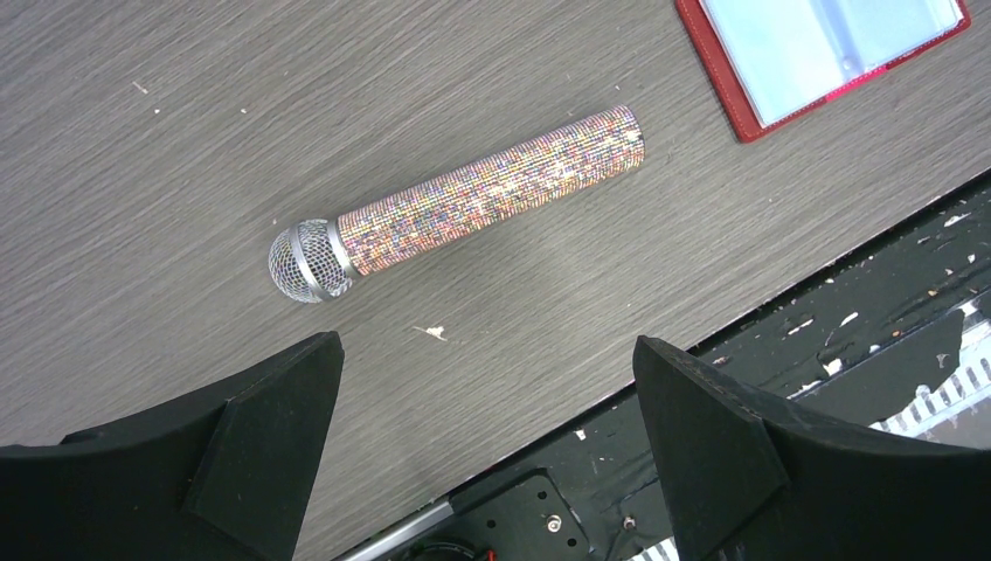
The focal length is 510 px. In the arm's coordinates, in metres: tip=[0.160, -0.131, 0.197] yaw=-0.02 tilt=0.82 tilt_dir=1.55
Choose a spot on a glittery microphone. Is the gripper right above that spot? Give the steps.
Glittery microphone: pixel (325, 251)
Spot straight below the gripper: (487, 293)
Error right in the picture ≈ -0.092 m
Error up in the picture ≈ 0.027 m
Picture right, in the arm's axes = (cos(yaw), sin(yaw)) = (cos(-0.02), sin(-0.02)) = (1.000, -0.020)
Picture up, in the arm's axes = (-sin(yaw), cos(yaw)) = (0.020, 1.000)
Move = error right × picture right + error up × picture up = -0.092 × (1.000, -0.020) + 0.027 × (0.020, 1.000) = (-0.091, 0.029) m
New position = tip + move = (0.160, -0.131) + (-0.091, 0.029) = (0.069, -0.102) m
Length of the move = √((-0.091)² + 0.029²) = 0.096 m
Lined up (within 0.02 m)? 0.096 ≥ 0.02, so no
